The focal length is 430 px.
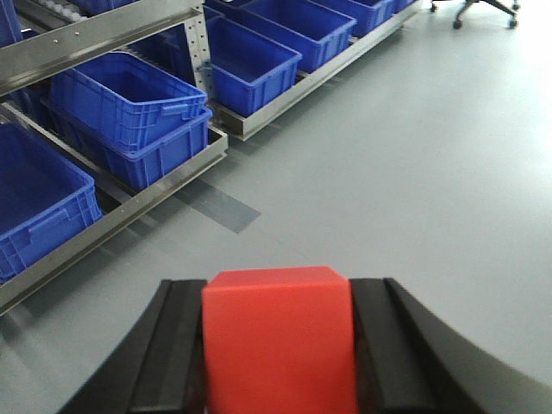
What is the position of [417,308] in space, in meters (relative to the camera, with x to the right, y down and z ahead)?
(0.033, 0.027, 0.099)

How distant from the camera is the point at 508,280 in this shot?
50.56 inches

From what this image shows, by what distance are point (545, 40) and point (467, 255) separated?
6.419ft

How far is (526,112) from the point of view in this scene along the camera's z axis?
1995 millimetres

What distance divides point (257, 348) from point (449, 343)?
41 mm

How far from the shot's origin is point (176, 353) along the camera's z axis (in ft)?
0.295

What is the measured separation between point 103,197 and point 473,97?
5.846 feet

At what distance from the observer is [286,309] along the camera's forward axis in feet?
0.317

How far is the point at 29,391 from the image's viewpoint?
111.2cm

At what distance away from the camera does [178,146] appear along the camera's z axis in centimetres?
139.4

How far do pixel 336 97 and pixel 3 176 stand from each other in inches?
60.07

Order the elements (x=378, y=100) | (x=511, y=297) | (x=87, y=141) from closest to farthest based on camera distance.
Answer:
(x=511, y=297) < (x=87, y=141) < (x=378, y=100)

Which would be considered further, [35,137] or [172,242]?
[172,242]

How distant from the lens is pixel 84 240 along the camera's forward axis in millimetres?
1241

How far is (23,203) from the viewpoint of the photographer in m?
1.302

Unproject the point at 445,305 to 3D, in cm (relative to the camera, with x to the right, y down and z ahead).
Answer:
(48.5, 32.7, 123.0)

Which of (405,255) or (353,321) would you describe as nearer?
(353,321)

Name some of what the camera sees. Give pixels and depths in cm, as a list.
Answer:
- solid red cube [279,331]: 9.7 cm
